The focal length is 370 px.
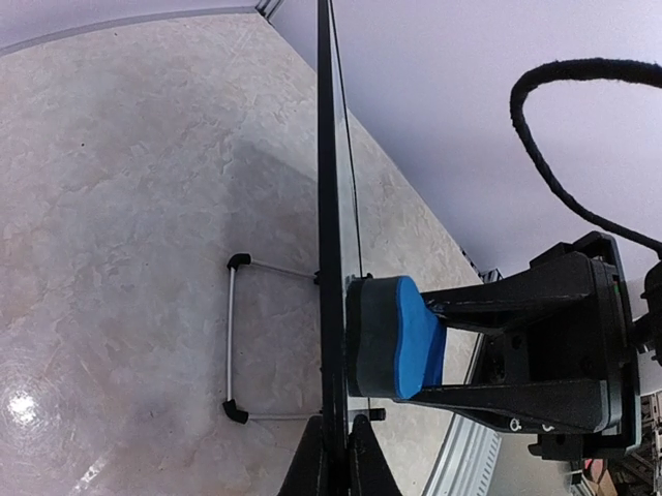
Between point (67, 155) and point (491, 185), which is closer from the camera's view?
point (67, 155)

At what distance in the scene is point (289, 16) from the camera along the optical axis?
64.0 cm

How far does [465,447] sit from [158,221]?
477 mm

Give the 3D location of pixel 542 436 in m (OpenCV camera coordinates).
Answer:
(0.100, 0.089, 0.137)

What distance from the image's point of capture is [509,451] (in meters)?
0.499

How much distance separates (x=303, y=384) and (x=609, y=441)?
275 millimetres

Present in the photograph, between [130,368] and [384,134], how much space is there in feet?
1.954

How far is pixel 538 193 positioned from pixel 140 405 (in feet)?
2.204

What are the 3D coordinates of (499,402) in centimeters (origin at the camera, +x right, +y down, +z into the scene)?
(5.9, 5.4, 11.2)

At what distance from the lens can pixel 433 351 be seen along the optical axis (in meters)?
0.129

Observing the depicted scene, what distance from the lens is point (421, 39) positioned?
1.815 feet

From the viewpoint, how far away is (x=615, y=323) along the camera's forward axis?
0.379ft

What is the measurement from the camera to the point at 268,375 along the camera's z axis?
318 millimetres

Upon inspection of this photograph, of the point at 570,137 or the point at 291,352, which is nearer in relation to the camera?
the point at 291,352

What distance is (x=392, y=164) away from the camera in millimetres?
627

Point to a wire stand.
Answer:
(230, 341)

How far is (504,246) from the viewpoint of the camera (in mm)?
681

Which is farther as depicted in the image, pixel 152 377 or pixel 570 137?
pixel 570 137
